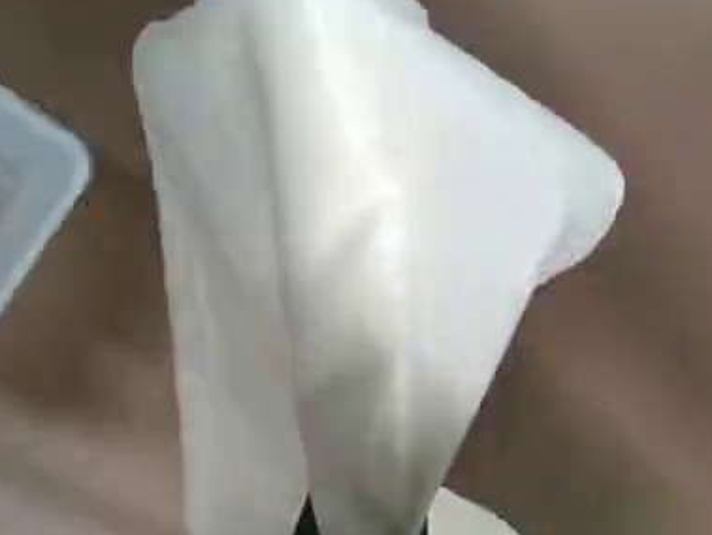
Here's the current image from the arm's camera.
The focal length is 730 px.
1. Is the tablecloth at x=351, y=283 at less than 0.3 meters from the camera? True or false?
true
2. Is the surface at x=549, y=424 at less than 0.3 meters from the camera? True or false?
false
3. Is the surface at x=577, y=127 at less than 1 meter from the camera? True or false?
true
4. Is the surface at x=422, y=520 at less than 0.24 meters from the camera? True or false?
true
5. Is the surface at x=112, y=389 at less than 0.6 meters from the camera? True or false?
true
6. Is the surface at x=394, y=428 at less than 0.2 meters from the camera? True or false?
true
